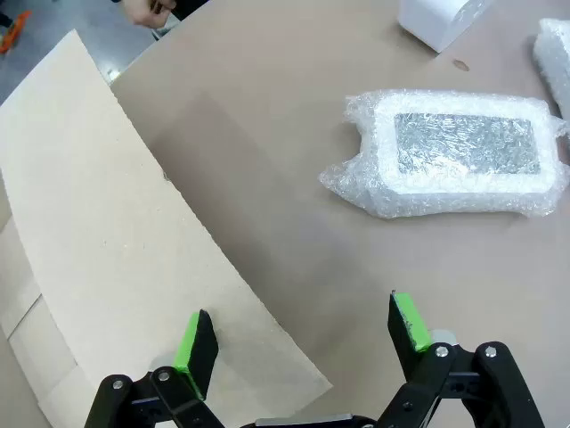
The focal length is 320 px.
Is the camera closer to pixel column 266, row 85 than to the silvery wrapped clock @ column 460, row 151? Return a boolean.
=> False
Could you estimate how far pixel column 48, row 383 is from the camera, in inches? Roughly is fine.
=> I'd say 11in.
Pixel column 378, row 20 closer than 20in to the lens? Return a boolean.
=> True
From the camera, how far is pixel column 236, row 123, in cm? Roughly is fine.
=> 27cm or so.
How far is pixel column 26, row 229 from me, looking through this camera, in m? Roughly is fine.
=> I'd estimate 0.18m.
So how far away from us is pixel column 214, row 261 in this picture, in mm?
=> Pixel column 214, row 261 sits about 172mm away.
